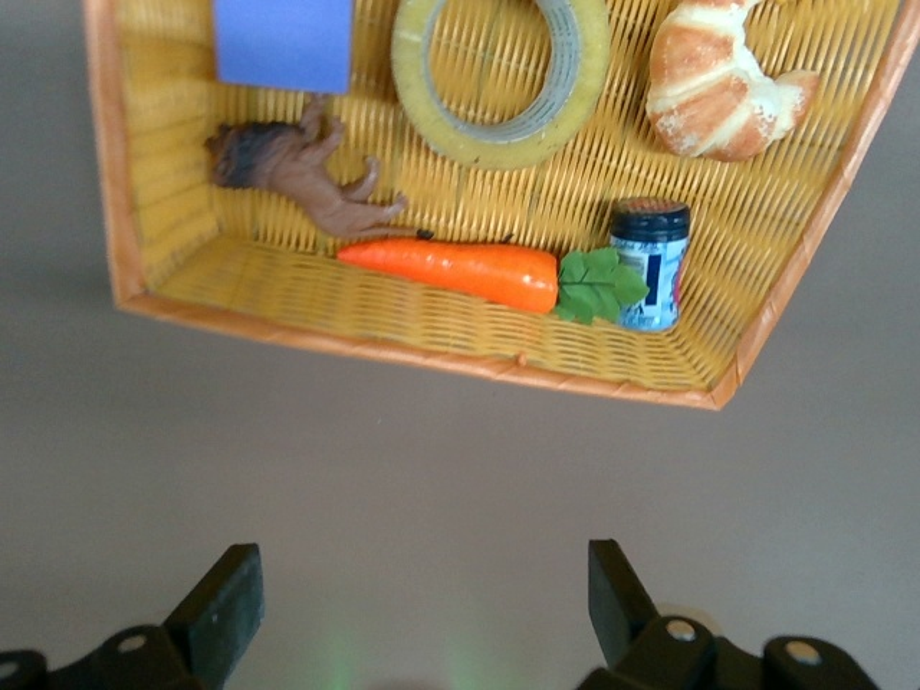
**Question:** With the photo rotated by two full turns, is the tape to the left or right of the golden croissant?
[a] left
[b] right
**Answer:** a

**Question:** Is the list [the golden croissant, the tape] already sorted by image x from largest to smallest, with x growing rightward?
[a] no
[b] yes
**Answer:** b

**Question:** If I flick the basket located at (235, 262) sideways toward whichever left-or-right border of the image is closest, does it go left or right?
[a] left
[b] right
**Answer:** a

